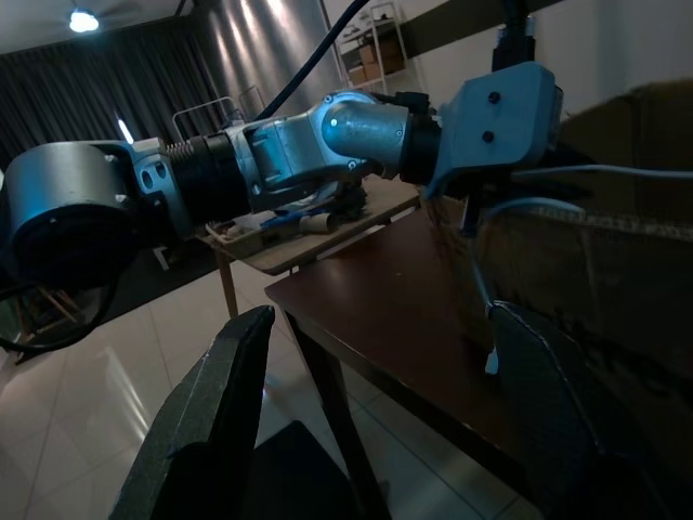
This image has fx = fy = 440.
Query: How far away does the point at (562, 259) sit from the point where this was shot? Measure in centimeters. Return JSON.
Result: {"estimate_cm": 25.6}
Query: How far from the camera would you say the point at (390, 106) is? Measure in centimeters. Return JSON.
Result: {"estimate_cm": 28.0}
Query: checking depth order, the point at (364, 226) or the point at (511, 300) nearer the camera? Return JSON.
Result: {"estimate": "point at (511, 300)"}
Query: Now determine: the point at (428, 337) or the point at (56, 213), which is farther from the camera? Return JSON.
Result: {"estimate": "point at (428, 337)"}
Query: Estimate depth: the point at (295, 133). Measure in centimeters. Return JSON.
Result: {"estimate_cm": 28.3}
Query: In three-dimensional space, how far apart are the point at (428, 337) and the point at (511, 300)? Measure in centimeters. Return JSON.
Result: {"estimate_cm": 18.6}
